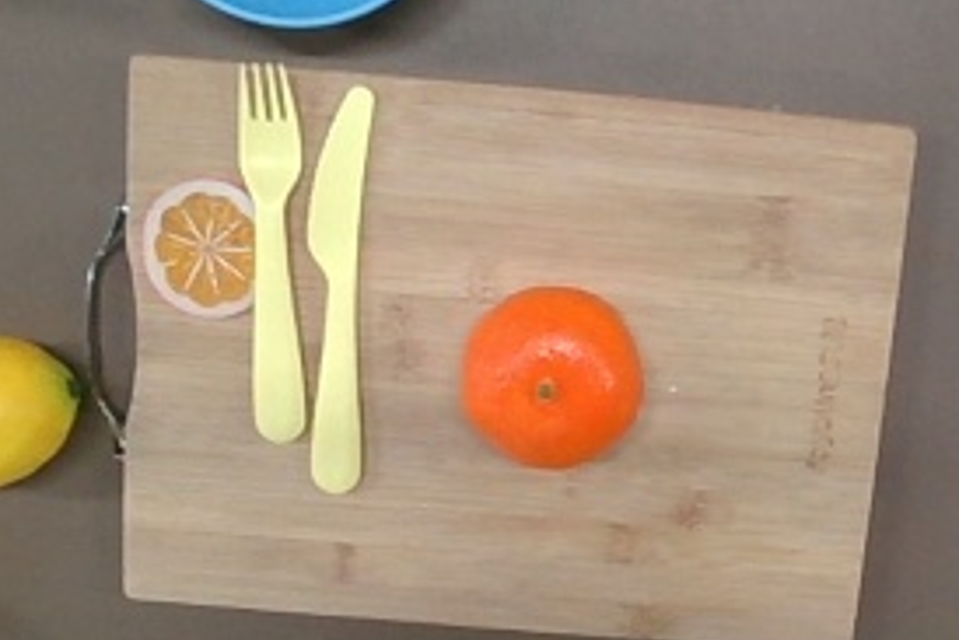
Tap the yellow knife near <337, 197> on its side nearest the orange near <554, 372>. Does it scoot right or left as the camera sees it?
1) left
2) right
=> 1
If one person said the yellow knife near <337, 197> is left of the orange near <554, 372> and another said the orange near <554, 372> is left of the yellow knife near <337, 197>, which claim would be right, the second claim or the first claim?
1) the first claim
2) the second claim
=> 1
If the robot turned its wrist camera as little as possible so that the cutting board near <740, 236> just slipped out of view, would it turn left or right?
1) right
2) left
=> 2
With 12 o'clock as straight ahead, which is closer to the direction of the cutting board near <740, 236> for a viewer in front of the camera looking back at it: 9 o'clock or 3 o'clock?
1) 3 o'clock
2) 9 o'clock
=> 2
